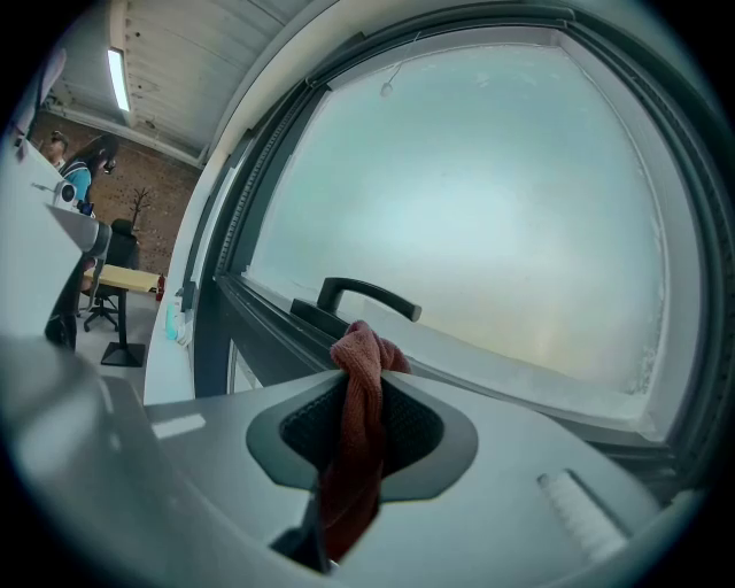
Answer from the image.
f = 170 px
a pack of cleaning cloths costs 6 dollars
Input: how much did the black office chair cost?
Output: can't tell from the photo
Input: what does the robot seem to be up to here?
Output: it looks like it's wiping down a window with a reddish cloth.
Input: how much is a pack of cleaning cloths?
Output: a pack of cleaning cloths is 6 dollars.
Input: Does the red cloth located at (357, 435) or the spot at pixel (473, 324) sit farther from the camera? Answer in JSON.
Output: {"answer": "spot at pixel (473, 324)"}
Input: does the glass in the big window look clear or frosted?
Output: frosted and cloudy
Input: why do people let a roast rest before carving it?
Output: resting helps the meat hold on to its juices when it's cut.
